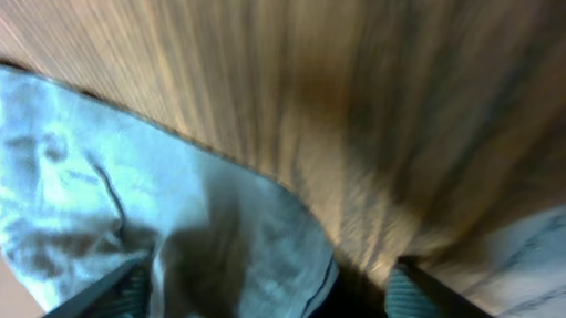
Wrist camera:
### Give me the depth of the grey hem located at [239, 249].
~4.4 inches.

### Quick one: the point at [397, 313] or the point at [417, 83], which is farther out from the camera?
The point at [397, 313].

### What depth does the camera see the point at [466, 161] at?
~2.3 inches.

### Is the point at [264, 78] in excess of 1 inch from the lens? True or false?
True.

### Can you tell how far the point at [518, 226] is from the camera?
~2.6 inches.

### For the log: distance between the point at [397, 313] and the grey hem located at [239, 249]?
~1.9 inches.

